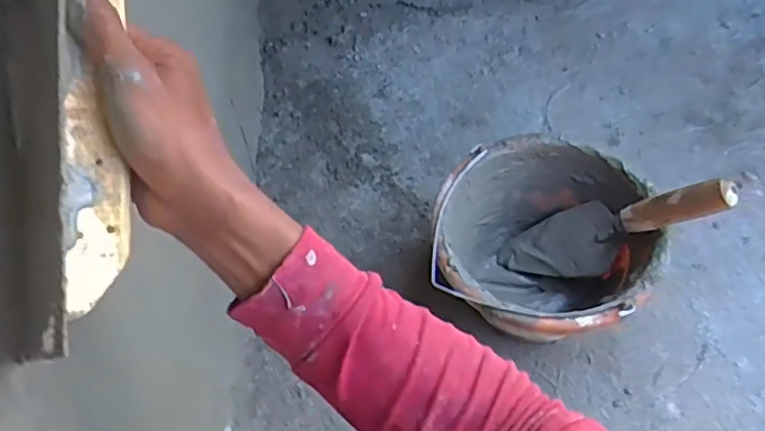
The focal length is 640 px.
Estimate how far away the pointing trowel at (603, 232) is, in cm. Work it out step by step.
Edge pixels: (501, 264), (737, 186)
True size: about 29.3 cm
Size in pixels = sqrt((737 - 501)^2 + (264 - 186)^2) = 249 px
Depth = focal length * true size / size in pixels = 640 * 29.3 / 249 = 75.3 cm
